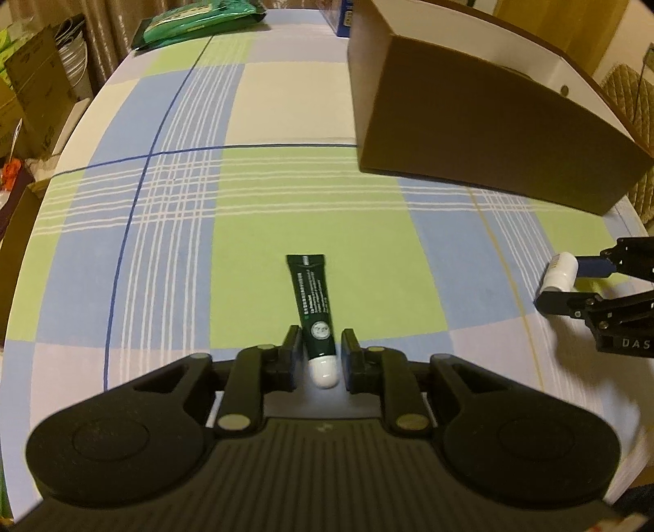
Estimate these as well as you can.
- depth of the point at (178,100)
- approximately 0.278 m
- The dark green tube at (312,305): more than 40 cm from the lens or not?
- no
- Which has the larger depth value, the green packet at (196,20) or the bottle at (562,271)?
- the green packet
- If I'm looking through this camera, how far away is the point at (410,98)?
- approximately 0.181 m
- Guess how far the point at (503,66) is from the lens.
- approximately 0.336 m
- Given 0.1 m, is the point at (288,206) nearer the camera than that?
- no
